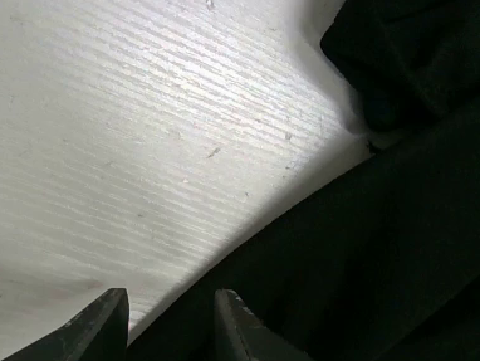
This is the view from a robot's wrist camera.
<question>Need to know: does aligning with the black fabric located at (445, 227) require a leftward move of the jaws?</question>
<answer>No</answer>
<question>Along the direction of approach, how far does the black fabric located at (445, 227) lie ahead of the tips?</question>
<answer>4.0cm from the fingertips.</answer>
